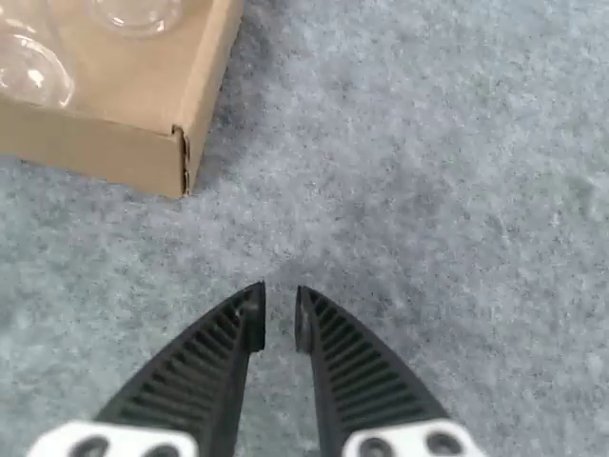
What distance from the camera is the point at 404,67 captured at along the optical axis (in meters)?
0.206

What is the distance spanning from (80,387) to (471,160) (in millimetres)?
179

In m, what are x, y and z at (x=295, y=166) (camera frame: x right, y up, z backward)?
(-0.007, 0.026, -0.178)

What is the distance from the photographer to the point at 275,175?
0.175m

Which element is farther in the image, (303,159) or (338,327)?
(303,159)

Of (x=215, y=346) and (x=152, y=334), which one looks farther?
(x=152, y=334)

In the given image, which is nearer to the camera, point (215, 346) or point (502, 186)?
point (215, 346)

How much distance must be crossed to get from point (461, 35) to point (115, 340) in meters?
0.211

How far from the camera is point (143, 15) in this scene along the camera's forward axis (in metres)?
0.180

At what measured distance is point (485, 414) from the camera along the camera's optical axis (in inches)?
6.58

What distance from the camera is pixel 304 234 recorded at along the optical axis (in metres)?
0.170

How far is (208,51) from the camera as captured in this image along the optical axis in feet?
0.442

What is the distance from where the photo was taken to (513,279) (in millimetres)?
185

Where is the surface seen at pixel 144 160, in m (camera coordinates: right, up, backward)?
(-0.054, 0.022, -0.139)

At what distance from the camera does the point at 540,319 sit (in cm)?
18.4

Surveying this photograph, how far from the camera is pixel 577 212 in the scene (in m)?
0.202

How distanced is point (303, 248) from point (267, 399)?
0.183 feet

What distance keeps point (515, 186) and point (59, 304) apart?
0.628 feet

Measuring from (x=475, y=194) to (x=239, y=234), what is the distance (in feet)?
0.347

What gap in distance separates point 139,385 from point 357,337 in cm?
5.1

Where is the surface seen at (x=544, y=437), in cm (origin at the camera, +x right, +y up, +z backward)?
(9.2, -8.3, -17.0)
